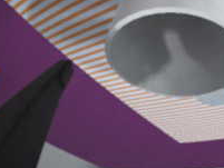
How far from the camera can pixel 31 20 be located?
0.300m

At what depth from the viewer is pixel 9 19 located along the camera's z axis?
5.774ft

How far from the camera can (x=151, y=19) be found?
0.197m

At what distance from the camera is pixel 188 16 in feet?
0.671

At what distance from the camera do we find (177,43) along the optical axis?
0.625ft

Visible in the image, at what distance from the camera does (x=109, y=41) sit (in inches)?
5.24

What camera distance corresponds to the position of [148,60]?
0.179 metres
